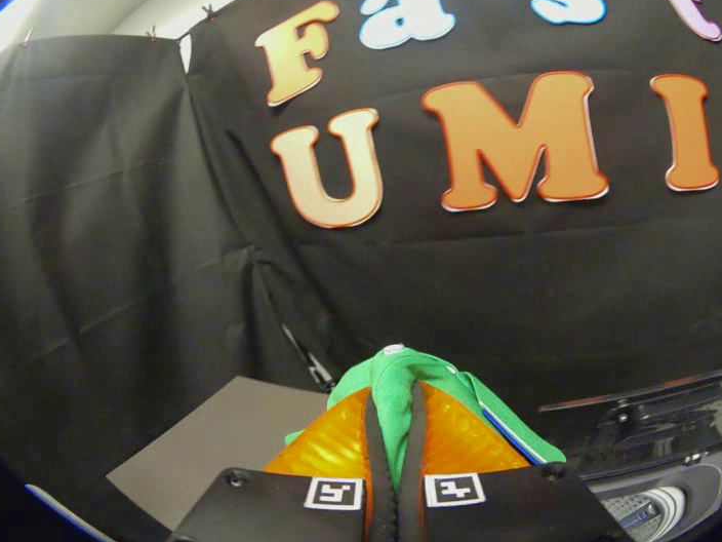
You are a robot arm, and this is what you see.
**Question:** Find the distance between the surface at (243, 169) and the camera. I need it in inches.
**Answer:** approximately 39.1 in

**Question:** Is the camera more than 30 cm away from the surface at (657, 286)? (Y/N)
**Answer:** Y

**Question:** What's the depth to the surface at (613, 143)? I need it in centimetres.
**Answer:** approximately 51.5 cm

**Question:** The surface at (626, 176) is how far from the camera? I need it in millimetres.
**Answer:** approximately 527 mm

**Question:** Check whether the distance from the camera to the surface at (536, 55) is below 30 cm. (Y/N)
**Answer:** N

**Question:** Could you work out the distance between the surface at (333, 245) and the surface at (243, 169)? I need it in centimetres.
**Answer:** approximately 41.9 cm

